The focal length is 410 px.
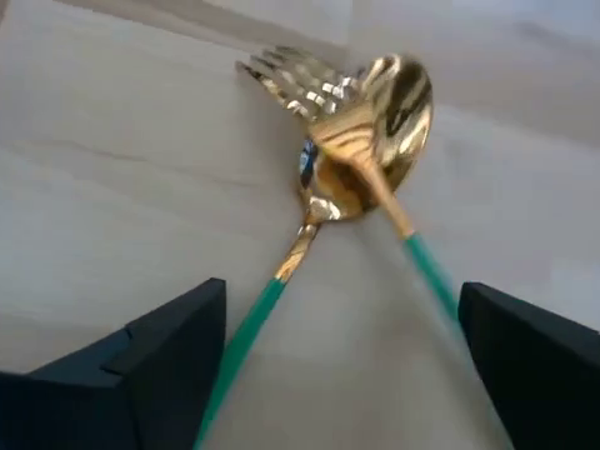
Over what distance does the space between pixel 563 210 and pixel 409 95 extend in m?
0.08

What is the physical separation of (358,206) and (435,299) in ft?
0.13

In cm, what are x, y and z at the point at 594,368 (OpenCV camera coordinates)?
(4.5, 2.2, 6.1)

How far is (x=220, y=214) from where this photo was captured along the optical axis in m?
0.12

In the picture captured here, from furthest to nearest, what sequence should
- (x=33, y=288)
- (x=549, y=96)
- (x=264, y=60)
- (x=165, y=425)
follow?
(x=549, y=96) > (x=264, y=60) > (x=33, y=288) > (x=165, y=425)

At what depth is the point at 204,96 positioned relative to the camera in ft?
0.44

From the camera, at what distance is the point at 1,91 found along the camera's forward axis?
0.12 m

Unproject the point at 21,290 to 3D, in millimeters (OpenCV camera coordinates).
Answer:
(-75, 18, 107)

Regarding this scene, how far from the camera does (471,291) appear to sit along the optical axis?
9.8 cm

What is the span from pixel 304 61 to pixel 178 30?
1.78 inches

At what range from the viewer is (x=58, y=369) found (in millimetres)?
62

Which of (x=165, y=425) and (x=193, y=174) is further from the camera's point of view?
(x=193, y=174)

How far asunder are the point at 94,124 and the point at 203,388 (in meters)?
0.09

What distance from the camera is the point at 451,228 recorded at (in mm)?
142

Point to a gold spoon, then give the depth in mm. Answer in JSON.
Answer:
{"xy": [391, 103], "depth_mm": 129}

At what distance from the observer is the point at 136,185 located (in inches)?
4.78

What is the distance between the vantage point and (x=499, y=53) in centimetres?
17.0

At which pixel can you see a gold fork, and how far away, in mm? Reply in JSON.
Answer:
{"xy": [290, 78], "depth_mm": 132}

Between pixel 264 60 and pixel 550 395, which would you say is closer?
pixel 550 395
